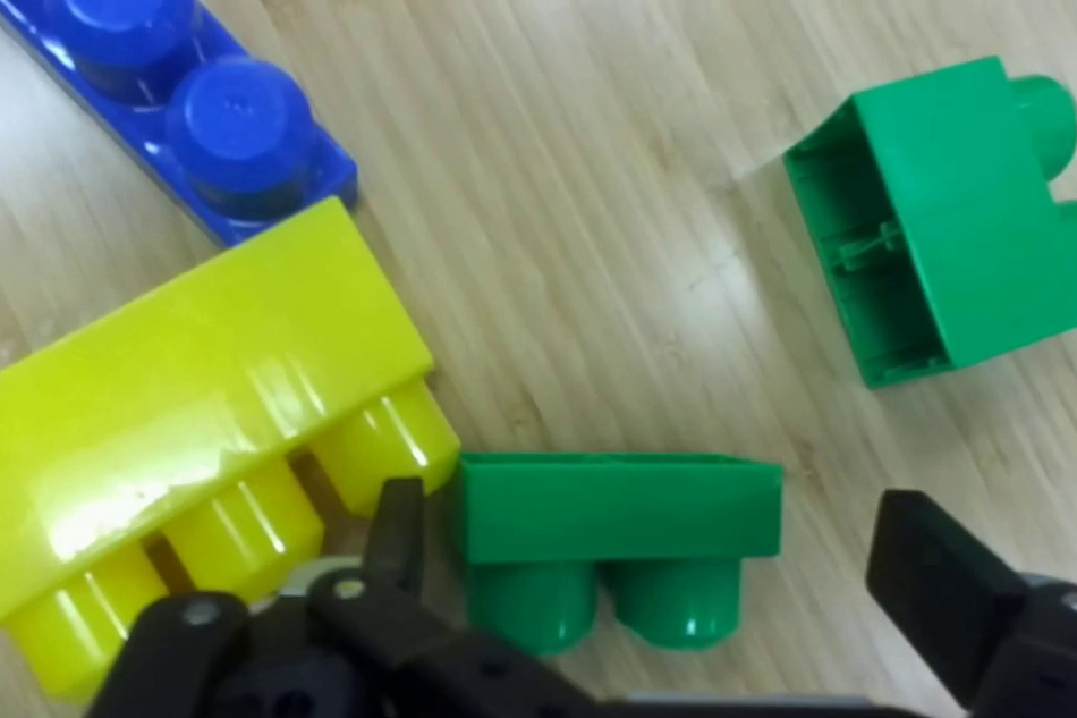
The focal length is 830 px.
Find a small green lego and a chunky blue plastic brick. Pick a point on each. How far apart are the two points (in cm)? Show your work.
Small green lego: pixel (975, 268), depth ≈ 18.0 cm
Chunky blue plastic brick: pixel (200, 106), depth ≈ 14.9 cm
Offset across the image ≈ 15.8 cm
Depth offset = 18.0 - 14.9 = 3.1 cm
Distance = √(offset across the image² + depth offset²) = √(15.8² + 3.1²) = 16.1 cm
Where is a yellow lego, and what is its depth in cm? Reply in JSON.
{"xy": [119, 444], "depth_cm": 14.8}
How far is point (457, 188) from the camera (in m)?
0.194
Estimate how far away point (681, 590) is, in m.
0.165
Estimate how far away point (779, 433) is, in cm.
20.0
